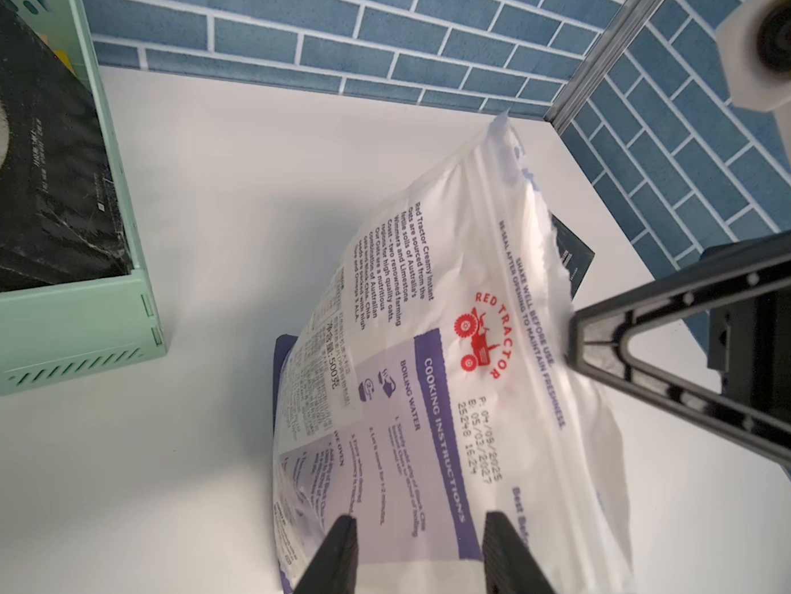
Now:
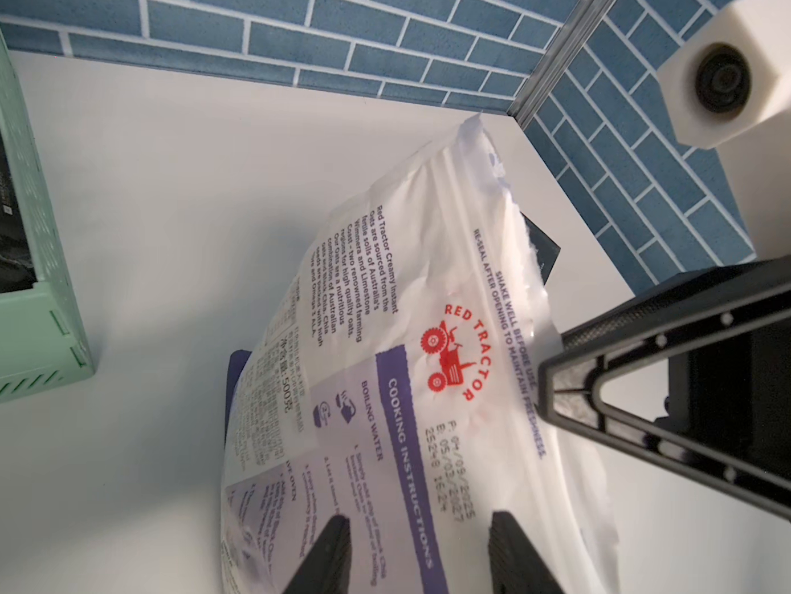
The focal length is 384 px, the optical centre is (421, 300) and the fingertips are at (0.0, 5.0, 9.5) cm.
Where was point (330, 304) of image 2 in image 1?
[372, 292]
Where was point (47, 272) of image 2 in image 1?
[138, 261]
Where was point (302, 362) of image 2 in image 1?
[346, 343]
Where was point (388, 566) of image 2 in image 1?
[427, 521]
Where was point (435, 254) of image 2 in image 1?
[467, 247]
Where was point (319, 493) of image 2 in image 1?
[364, 459]
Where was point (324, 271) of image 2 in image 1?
[366, 262]
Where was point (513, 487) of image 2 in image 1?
[535, 455]
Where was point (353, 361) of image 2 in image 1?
[393, 343]
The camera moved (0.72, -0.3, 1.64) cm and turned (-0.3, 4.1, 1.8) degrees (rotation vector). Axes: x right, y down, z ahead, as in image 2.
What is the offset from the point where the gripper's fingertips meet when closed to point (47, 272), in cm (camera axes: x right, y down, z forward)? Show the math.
Match in image 1: (138, 261)
Lens distortion: small
With the camera's turn undone = (138, 261) rotated by (0.3, -4.1, -1.8) degrees = (92, 267)
Disparity in x = 92 - 47 = 45 px
Pixels from centre = 92 - 421 = -329 px
Depth = (focal length * move right - pixels from centre * move ahead) / disparity = (384 * 0.72 - (-329) * 1.64) / 45 = (276.48 - (-539.56)) / 45 = 816.04 / 45 = 18.1 cm
Right of the camera = (x - centre x) * depth / focal length = (47 - 421) * 18.1 / 384 = -17.6 cm
Down from the camera = (y - centre y) * depth / focal length = (272 - 300) * 18.1 / 384 = -1.3 cm
From the fingertips = (right, down, depth) - fingertips = (-17.6, -1.3, 18.1) - (0.0, 5.0, 9.5) = (-17.6, -6.3, 8.6) cm
Would the fingertips close on that exact spot? no
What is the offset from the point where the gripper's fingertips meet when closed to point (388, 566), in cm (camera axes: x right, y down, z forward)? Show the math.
Match in image 1: (427, 521)
Lens distortion: small
With the camera's turn undone = (427, 521) rotated by (0.3, -4.1, -1.8) degrees = (406, 519)
Disparity in y = 519 - 566 = -47 px
Pixels from centre = 519 - 300 = 219 px
Depth = (focal length * move down - pixels from centre * move ahead) / disparity = (384 * (-0.3) - 219 * 1.64) / (-47) = (-115.2 - 359.16) / (-47) = -474.36 / (-47) = 10.1 cm
Right of the camera ≈ -0.9 cm
Down from the camera ≈ 6.5 cm
From the fingertips = (right, down, depth) - fingertips = (-0.9, 6.5, 10.1) - (0.0, 5.0, 9.5) = (-0.9, 1.5, 0.6) cm
Would the fingertips close on that exact spot? maybe
